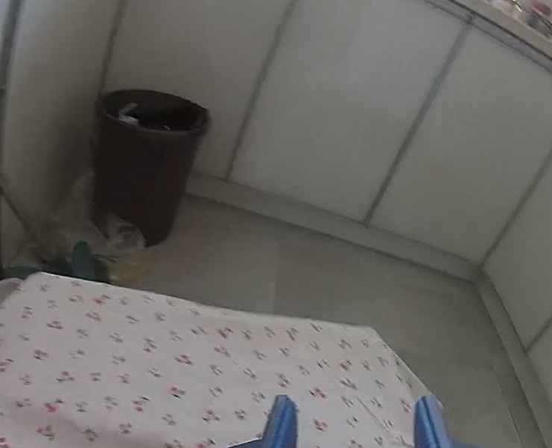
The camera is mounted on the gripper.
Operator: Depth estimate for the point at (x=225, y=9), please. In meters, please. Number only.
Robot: 1.009
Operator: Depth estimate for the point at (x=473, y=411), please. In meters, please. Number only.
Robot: 0.905
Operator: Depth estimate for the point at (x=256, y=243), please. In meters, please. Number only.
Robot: 1.210
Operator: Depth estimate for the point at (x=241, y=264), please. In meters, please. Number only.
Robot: 1.120
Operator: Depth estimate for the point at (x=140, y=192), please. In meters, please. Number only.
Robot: 0.948
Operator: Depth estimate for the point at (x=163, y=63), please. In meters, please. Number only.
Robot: 1.081
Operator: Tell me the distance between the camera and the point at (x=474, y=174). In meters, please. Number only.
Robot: 1.185
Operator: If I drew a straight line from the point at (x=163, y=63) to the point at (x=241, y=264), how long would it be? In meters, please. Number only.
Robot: 0.538
